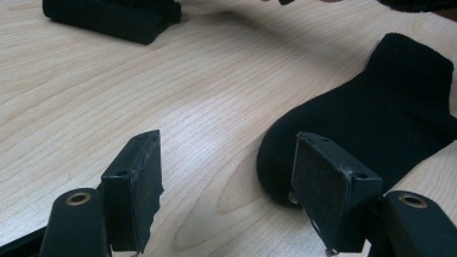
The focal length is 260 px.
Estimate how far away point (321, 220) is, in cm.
8.2
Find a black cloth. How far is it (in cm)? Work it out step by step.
Pixel: (383, 116)
Opposite edges: (331, 90), (399, 179)
Span in the image = √((399 - 331)² + (179 - 90)²) = 112 px
Physical span ≈ 8.1 cm
Distance from the camera = focal length × physical span / span in the image = 260 × 8.1 / 112 = 18.8 cm
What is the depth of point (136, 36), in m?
0.20
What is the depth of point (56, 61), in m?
0.18
